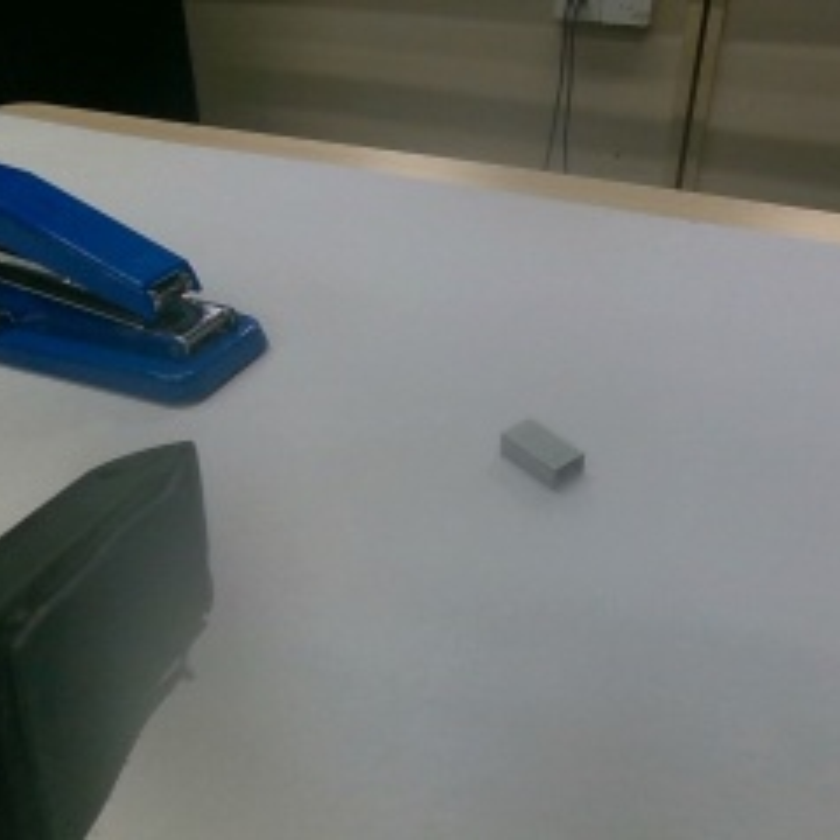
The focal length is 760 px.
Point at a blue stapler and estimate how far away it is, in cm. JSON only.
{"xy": [68, 302], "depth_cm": 26.9}
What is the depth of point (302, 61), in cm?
151.0
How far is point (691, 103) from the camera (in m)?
1.39
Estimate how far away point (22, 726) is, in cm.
5.8
